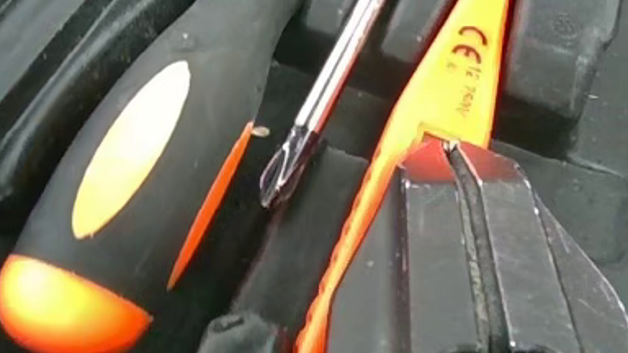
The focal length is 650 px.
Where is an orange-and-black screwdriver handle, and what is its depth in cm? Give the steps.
Location: (123, 213)
Opposite edges: (101, 105), (229, 178)
Apparent size = √((229 - 101)² + (178 - 105)²) = 147 px
Actual size ≈ 2.2 cm
Distance from the camera = focal length × actual size / apparent size = 650 × 2.2 / 147 = 9.7 cm
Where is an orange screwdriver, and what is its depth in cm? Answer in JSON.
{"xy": [447, 105], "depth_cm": 10.9}
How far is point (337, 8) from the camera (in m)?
0.12
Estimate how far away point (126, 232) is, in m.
0.09
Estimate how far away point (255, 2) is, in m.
0.11
